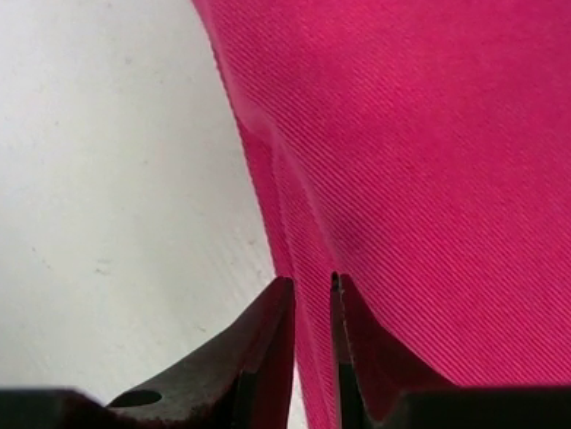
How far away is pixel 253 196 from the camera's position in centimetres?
20.7

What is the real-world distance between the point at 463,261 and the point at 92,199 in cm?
14.3

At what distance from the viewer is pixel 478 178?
16.6 cm

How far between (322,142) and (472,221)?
0.164 feet

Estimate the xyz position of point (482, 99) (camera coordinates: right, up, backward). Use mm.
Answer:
(58, 34, -165)

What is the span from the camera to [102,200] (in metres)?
0.228

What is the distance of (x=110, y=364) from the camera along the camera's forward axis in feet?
0.786

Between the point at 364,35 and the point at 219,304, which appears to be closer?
the point at 364,35

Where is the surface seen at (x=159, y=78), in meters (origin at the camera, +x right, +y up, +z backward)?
(-0.045, 0.049, -0.212)

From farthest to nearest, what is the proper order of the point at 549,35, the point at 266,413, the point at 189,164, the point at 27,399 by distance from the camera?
the point at 189,164 → the point at 549,35 → the point at 266,413 → the point at 27,399

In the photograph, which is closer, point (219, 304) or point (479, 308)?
point (479, 308)

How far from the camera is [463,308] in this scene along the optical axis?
16.6 cm

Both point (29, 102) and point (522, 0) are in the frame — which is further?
point (29, 102)

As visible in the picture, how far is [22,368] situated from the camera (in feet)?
0.836

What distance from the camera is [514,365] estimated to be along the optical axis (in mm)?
164

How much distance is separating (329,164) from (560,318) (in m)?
0.081

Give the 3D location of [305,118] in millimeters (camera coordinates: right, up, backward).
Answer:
(6, 28, -170)

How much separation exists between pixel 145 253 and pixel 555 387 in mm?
205

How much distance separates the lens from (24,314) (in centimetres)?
25.0

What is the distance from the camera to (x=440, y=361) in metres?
0.167

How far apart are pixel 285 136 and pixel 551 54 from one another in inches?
3.18

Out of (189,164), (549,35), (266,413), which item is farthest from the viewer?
(189,164)
